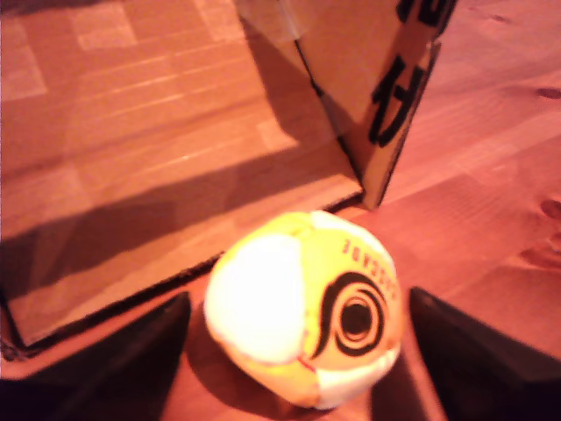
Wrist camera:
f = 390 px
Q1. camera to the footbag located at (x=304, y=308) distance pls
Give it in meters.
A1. Maybe 0.105 m.

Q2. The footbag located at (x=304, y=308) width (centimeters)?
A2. roughly 6.0 cm

